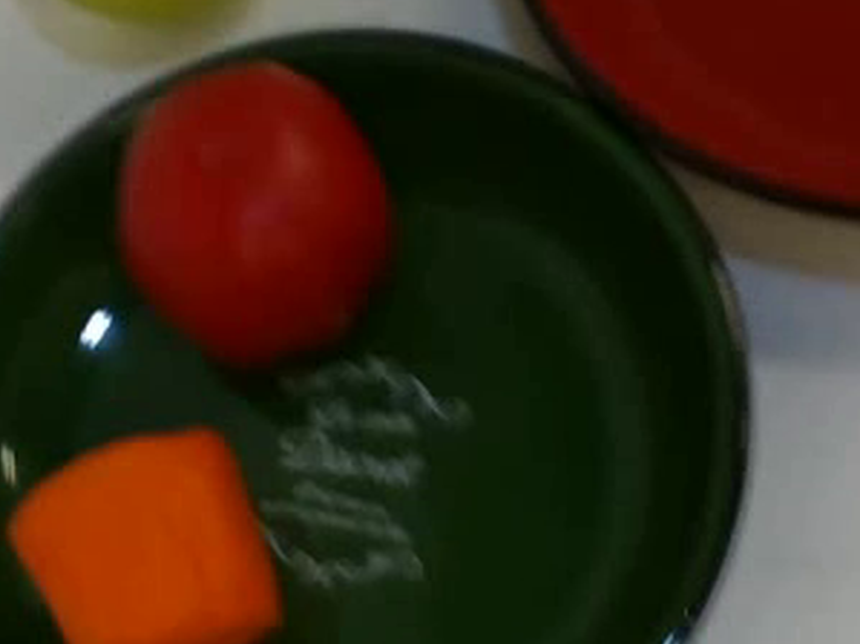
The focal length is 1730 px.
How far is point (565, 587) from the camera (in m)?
0.442
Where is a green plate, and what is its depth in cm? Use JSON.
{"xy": [499, 484], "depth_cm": 45.4}
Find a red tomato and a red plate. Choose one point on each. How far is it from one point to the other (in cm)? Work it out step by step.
Red tomato: at (254, 217), depth: about 42.8 cm
Red plate: at (855, 30), depth: about 46.1 cm
Offset across the image: about 16.4 cm
Depth offset = 46.1 - 42.8 = 3.3 cm
Straight-line distance = sqrt(offset across the image^2 + depth offset^2) = sqrt(16.4^2 + 3.3^2) = 16.7 cm
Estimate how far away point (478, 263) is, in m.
0.470
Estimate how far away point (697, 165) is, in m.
0.436
